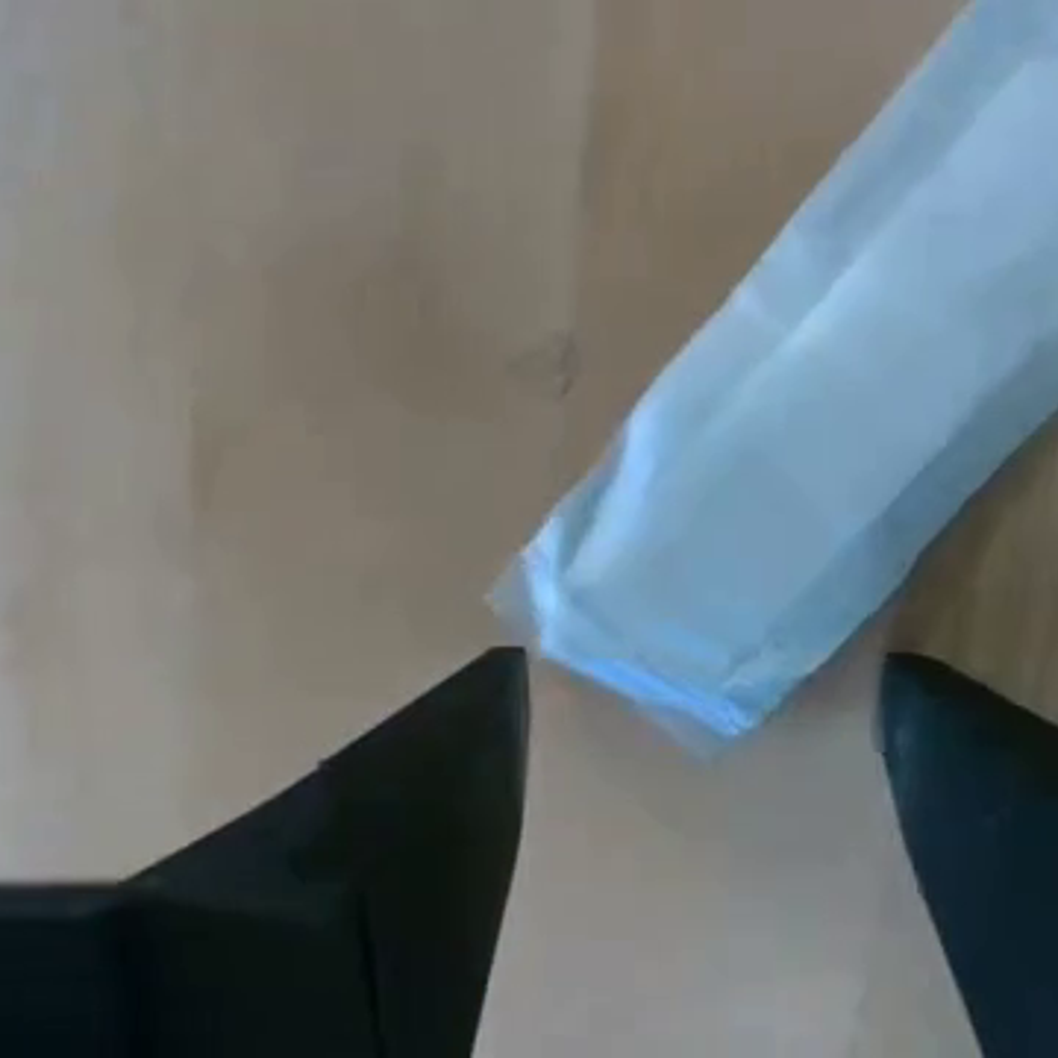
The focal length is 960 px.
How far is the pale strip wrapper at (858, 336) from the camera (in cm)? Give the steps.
True size ≈ 3.2 cm
Opposite edges: (765, 255), (1000, 459)
Apparent size = sqrt((1000 - 765)^2 + (459 - 255)^2) = 311 px
Depth = focal length * true size / apparent size = 960 * 3.2 / 311 = 9.9 cm
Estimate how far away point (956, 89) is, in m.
0.09
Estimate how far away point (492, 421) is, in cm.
10.7
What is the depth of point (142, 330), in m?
0.11
